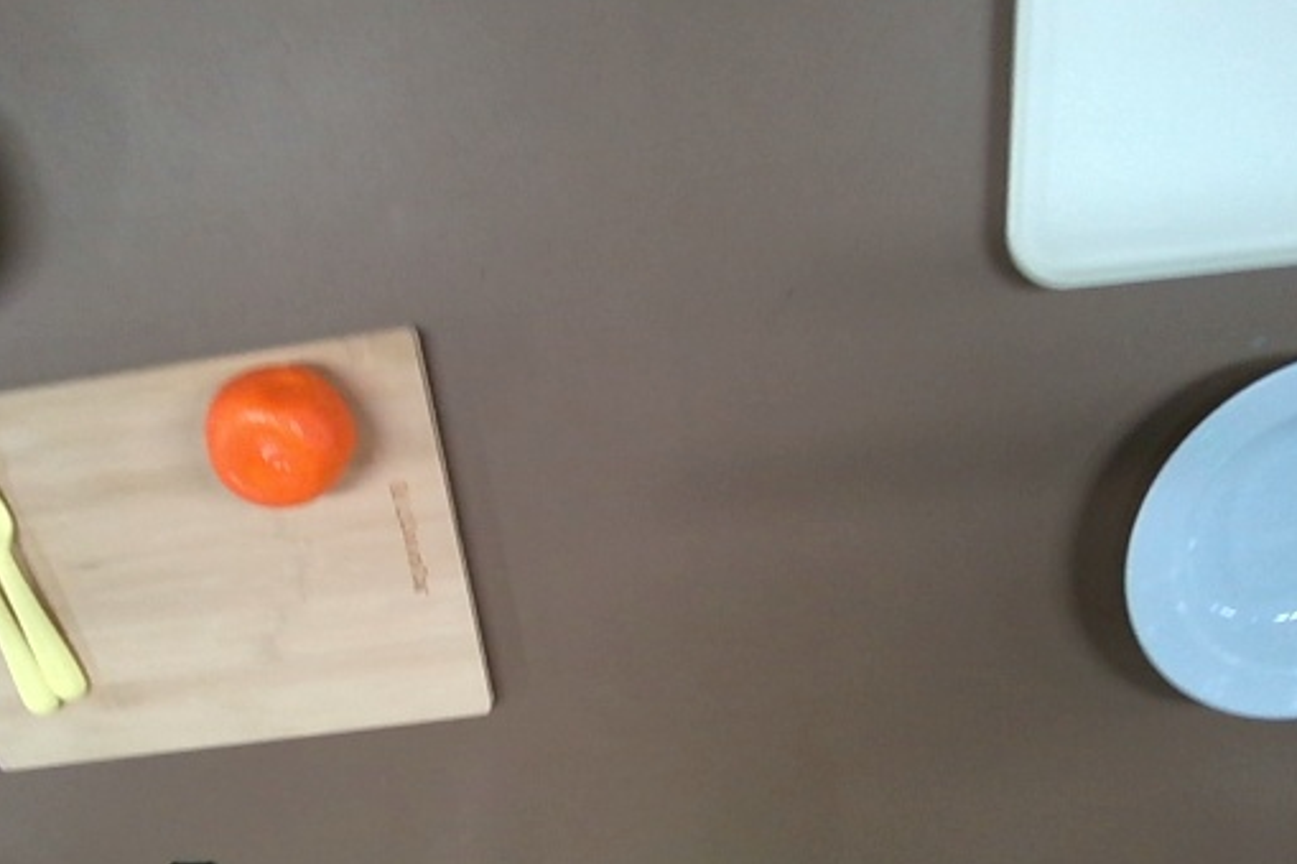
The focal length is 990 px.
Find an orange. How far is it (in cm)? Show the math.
Pixel: (281, 434)
Edges: (207, 435), (355, 435)
Apparent size = 355 - 207 = 148 px
Real size: about 7.4 cm
Depth = focal length * real size / apparent size = 990 * 7.4 / 148 = 49.5 cm
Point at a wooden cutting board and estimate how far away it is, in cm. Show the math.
Pixel: (225, 620)
Edges: (142, 369), (203, 744)
Apparent size = sqrt((203 - 142)^2 + (744 - 369)^2) = 380 px
Real size: about 23.8 cm
Depth = focal length * real size / apparent size = 990 * 23.8 / 380 = 62.0 cm
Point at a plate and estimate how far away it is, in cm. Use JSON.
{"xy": [1257, 544], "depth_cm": 57.4}
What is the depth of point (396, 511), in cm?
57.3
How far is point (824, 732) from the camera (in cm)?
63.3
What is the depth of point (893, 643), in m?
0.611
